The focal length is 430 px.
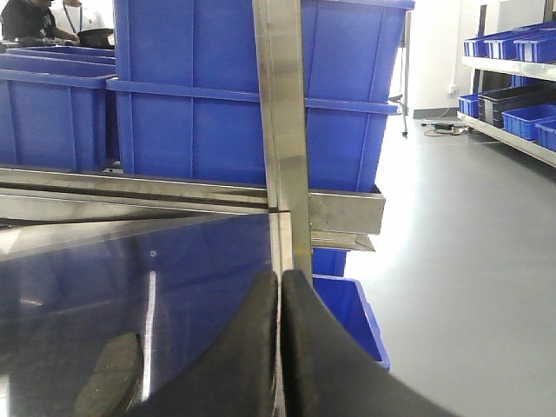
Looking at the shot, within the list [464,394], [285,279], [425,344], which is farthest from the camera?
[425,344]

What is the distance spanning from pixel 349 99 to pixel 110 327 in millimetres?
490

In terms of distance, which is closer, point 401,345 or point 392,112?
point 392,112

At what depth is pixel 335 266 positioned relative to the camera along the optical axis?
1322mm

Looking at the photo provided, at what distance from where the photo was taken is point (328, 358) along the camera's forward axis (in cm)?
7.4

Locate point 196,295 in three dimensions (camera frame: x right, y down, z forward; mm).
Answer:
(-83, 103, 444)

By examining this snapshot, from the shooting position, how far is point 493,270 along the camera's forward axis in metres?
2.112

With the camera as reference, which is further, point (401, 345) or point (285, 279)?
point (401, 345)

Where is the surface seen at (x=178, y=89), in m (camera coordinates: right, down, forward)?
(-0.154, -0.165, 0.671)

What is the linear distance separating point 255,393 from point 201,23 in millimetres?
667

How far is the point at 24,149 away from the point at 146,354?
521 mm

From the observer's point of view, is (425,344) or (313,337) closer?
(313,337)

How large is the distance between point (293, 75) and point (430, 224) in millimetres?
2263

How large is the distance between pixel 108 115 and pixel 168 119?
0.135 meters

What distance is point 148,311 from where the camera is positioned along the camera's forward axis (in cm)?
42.3

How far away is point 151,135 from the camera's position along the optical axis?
717mm

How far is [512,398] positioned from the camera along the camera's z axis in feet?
4.535

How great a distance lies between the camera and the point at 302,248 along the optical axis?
680 millimetres

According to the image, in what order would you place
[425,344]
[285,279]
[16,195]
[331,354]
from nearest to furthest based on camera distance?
1. [331,354]
2. [285,279]
3. [16,195]
4. [425,344]

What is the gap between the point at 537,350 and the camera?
157.5 cm

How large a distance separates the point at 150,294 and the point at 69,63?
590 mm

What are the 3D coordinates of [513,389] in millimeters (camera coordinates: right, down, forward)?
(769, 631, 1415)

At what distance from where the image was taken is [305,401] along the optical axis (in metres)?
0.064
